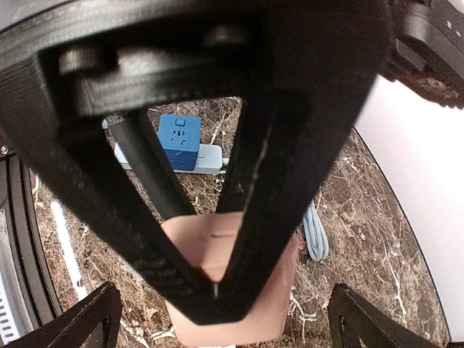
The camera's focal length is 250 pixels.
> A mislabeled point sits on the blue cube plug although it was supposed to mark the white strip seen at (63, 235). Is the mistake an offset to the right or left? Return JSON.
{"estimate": "right"}
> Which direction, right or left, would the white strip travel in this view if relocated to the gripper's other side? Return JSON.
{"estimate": "right"}
